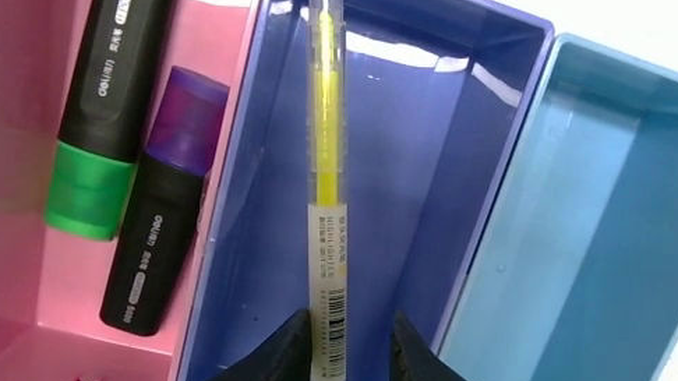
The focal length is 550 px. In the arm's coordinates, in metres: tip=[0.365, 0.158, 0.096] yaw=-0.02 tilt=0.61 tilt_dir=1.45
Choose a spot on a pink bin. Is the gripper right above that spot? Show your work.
Pink bin: at (17, 338)
Where the gripper would land: (349, 323)
Gap right in the picture ≈ -0.129 m
Gap up in the picture ≈ -0.031 m
Picture right, in the arm's axes = (cos(yaw), sin(yaw)) = (cos(-0.02), sin(-0.02)) = (1.000, -0.020)
Picture up, in the arm's axes = (-sin(yaw), cos(yaw)) = (0.020, 1.000)
Move = gap right × picture right + gap up × picture up = -0.129 × (1.000, -0.020) + (-0.031) × (0.020, 1.000) = (-0.130, -0.028) m
Target = tip + move = (0.365, 0.158) + (-0.130, -0.028) = (0.235, 0.130) m
Length of the move = √((-0.130)² + (-0.028)²) = 0.133 m
Lined up (within 0.02 m)? 0.133 ≥ 0.02, so no
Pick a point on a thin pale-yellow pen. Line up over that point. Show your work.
Thin pale-yellow pen: at (327, 205)
Where the gripper would land: (349, 323)
Gap right in the picture ≈ -0.006 m
Gap up in the picture ≈ 0.032 m
Picture right, in the arm's axes = (cos(yaw), sin(yaw)) = (cos(-0.02), sin(-0.02)) = (1.000, -0.020)
Picture up, in the arm's axes = (-sin(yaw), cos(yaw)) = (0.020, 1.000)
Move = gap right × picture right + gap up × picture up = -0.006 × (1.000, -0.020) + 0.032 × (0.020, 1.000) = (-0.005, 0.032) m
Target = tip + move = (0.365, 0.158) + (-0.005, 0.032) = (0.360, 0.190) m
Length of the move = √((-0.005)² + 0.032²) = 0.032 m
Lined up before moving (within 0.02 m)? 0.032 ≥ 0.02, so no
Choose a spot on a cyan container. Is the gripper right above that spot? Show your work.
Cyan container: at (638, 163)
Where the gripper would land: (349, 323)
Gap right in the picture ≈ 0.115 m
Gap up in the picture ≈ 0.036 m
Picture right, in the arm's axes = (cos(yaw), sin(yaw)) = (cos(-0.02), sin(-0.02)) = (1.000, -0.020)
Picture up, in the arm's axes = (-sin(yaw), cos(yaw)) = (0.020, 1.000)
Move = gap right × picture right + gap up × picture up = 0.115 × (1.000, -0.020) + 0.036 × (0.020, 1.000) = (0.116, 0.034) m
Target = tip + move = (0.365, 0.158) + (0.116, 0.034) = (0.481, 0.192) m
Length of the move = √(0.116² + 0.034²) = 0.121 m
Lined up (within 0.02 m)? 0.121 ≥ 0.02, so no
